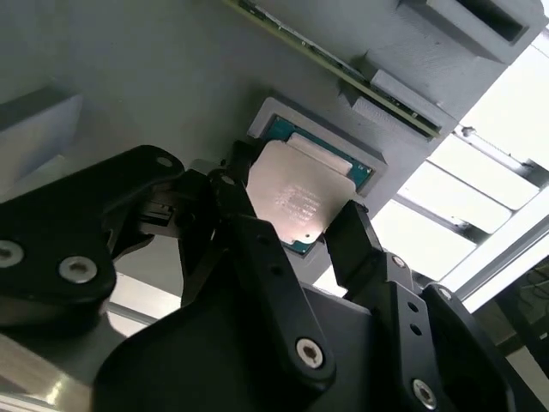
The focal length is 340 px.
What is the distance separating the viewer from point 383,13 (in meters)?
0.120

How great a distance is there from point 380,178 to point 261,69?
2.58 inches

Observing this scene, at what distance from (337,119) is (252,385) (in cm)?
11.0

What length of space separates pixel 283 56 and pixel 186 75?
0.130 feet

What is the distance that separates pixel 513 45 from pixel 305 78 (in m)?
0.068

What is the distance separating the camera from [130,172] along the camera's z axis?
0.300 ft

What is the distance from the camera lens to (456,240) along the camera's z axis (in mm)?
180

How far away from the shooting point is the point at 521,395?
8.1 cm

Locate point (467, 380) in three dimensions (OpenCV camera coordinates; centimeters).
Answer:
(5.1, 4.6, 8.8)

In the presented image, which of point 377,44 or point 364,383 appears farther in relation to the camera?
point 377,44

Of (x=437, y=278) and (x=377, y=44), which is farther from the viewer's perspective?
(x=437, y=278)

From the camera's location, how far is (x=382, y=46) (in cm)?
12.6

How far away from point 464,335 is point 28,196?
0.376ft

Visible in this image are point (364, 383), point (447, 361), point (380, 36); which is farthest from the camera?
point (380, 36)

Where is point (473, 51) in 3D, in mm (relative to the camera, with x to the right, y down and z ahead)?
(71, -54, 119)

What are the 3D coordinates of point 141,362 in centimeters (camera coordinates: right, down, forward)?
(-2.1, 2.6, 5.5)

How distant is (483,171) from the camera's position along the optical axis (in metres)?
0.159

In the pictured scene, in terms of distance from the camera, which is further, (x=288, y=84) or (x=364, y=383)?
(x=288, y=84)

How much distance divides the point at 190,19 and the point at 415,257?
16.0 centimetres

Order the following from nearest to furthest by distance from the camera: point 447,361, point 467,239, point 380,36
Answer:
point 447,361, point 380,36, point 467,239

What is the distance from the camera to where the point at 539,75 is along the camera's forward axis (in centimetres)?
13.6

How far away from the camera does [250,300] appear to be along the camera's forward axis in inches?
2.85

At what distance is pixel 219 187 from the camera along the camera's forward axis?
0.106 metres
